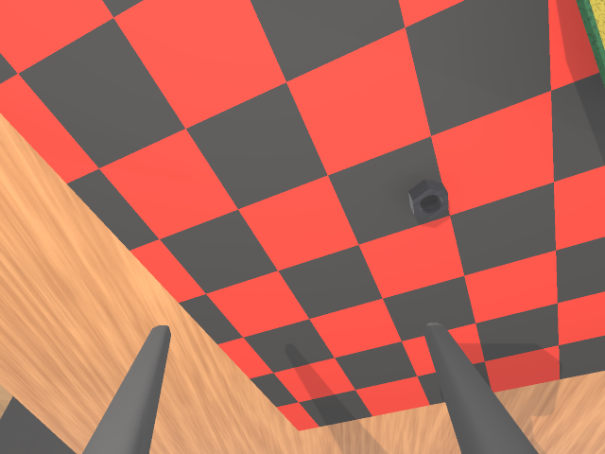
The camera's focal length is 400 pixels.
Pixel (31, 83) lies to the gripper's left.
The nut lies to the gripper's right.
Pixel (578, 31) lies ahead of the gripper tips, along the gripper axis, by 0.052 meters.
